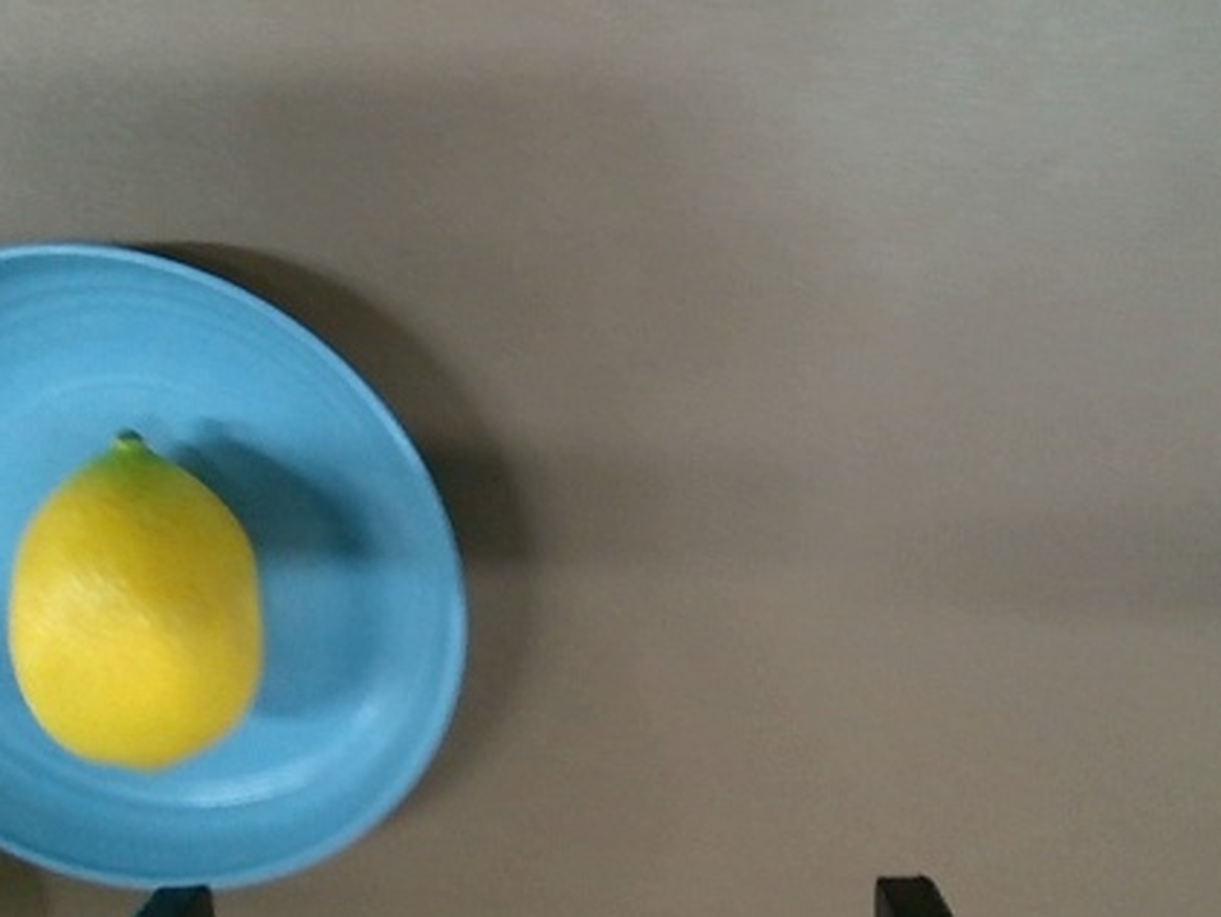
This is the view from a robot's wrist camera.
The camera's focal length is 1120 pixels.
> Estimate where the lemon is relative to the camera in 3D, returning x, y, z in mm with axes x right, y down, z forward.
(-121, 30, 279)
